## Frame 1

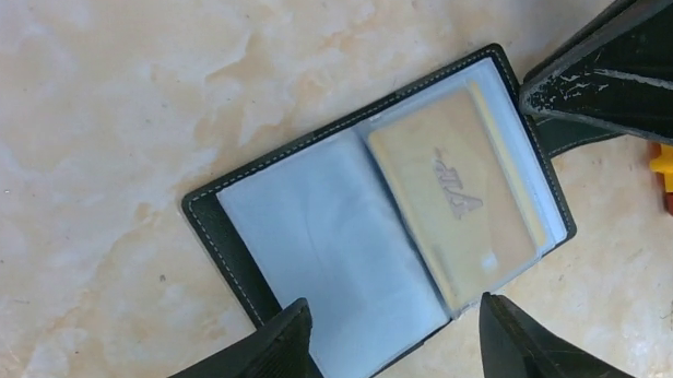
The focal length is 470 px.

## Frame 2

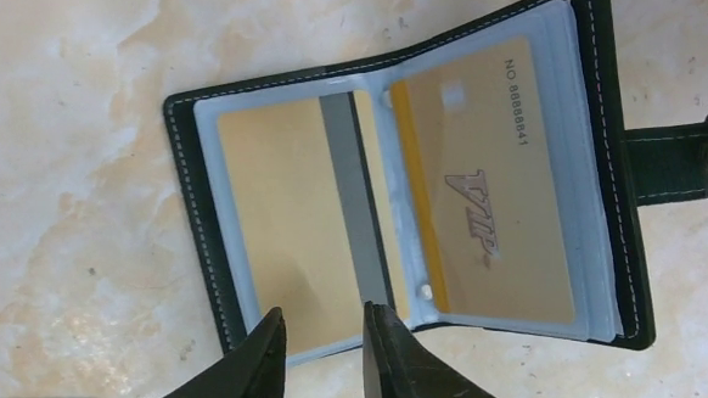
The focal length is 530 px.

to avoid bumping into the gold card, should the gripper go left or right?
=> Left.
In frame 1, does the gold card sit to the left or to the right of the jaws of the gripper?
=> Right.
